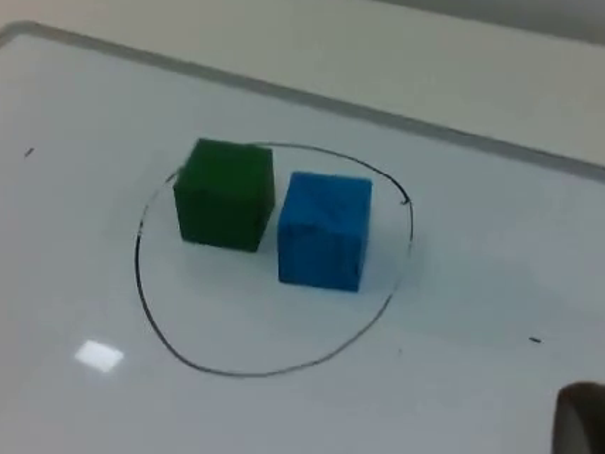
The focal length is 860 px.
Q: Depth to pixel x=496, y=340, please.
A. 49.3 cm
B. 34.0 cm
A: A
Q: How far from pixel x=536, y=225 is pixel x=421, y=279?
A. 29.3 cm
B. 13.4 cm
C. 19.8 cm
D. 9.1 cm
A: D
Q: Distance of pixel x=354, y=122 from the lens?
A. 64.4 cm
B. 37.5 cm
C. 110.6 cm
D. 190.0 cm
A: A
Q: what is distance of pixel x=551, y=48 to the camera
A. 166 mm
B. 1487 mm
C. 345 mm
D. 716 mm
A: D
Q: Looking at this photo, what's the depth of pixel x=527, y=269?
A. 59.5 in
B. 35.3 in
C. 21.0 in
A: C
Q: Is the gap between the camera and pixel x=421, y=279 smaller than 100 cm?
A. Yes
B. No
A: A
